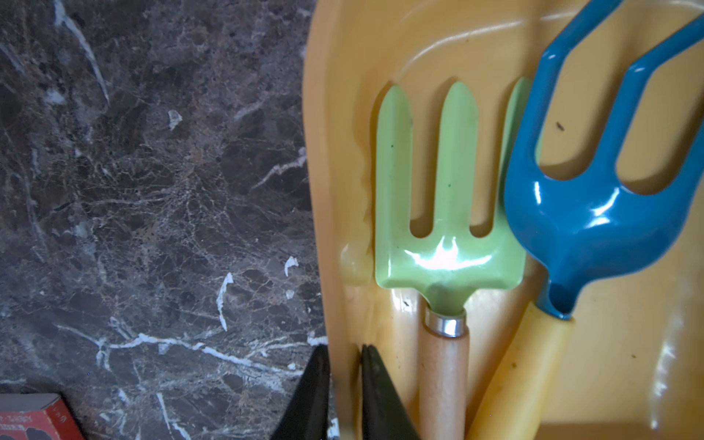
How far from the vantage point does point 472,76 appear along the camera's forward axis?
0.106m

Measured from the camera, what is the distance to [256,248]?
0.488 ft

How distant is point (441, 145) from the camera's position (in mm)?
111

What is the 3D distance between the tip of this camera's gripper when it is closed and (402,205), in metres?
0.067

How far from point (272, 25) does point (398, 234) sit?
0.365ft

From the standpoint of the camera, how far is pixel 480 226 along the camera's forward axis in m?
0.117

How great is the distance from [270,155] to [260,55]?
45 millimetres

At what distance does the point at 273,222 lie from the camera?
5.61 inches

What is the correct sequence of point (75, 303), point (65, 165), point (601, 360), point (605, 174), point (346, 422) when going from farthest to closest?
point (75, 303)
point (65, 165)
point (601, 360)
point (605, 174)
point (346, 422)

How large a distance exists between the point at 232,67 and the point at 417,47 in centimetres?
9.1

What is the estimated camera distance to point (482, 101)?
4.22 inches

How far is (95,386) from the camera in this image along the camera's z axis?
8.34 inches

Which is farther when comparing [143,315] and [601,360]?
[143,315]

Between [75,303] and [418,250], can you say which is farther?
[75,303]

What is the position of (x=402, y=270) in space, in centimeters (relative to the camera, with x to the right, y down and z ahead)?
(2.9, 2.4, 12.3)

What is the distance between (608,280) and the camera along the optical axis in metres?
0.114

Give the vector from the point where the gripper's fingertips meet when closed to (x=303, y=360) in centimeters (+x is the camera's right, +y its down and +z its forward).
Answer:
(-2.7, 3.7, 6.7)

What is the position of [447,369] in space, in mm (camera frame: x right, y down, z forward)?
(51, 69, 121)

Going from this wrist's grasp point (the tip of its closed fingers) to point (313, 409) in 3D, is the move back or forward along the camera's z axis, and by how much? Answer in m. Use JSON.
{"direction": "back", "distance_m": 0.029}

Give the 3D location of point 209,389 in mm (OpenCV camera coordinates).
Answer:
(-102, 121, 186)

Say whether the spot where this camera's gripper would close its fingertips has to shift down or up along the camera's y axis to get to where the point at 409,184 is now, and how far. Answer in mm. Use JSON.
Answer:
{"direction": "up", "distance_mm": 66}

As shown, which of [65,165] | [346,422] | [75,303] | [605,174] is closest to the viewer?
[346,422]

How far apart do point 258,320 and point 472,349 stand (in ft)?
0.423

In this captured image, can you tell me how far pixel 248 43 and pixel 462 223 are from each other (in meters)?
0.132

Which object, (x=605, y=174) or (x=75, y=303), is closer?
(x=605, y=174)

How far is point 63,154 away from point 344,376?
0.216 meters

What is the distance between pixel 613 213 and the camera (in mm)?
102
